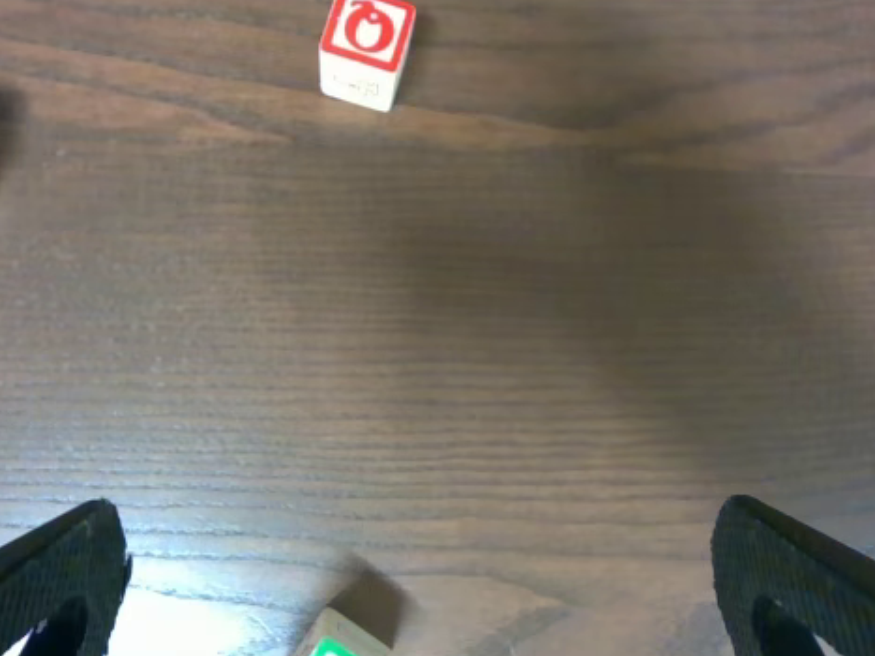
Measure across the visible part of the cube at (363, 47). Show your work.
Real size ≈ 3.0 cm
Opposite edges: (325, 35), (405, 60)
Size in the image = sqrt((405 - 325)^2 + (60 - 35)^2) = 84 px
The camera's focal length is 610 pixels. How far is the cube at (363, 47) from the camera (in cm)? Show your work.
Depth = focal length * real size / size in the image = 610 * 3.0 / 84 = 21.8 cm
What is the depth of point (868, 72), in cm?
28.0
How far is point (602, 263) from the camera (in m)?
0.251
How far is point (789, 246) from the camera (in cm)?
26.2
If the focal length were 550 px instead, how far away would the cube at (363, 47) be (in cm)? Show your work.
Depth = focal length * real size / size in the image = 550 * 3.0 / 84 = 19.6 cm
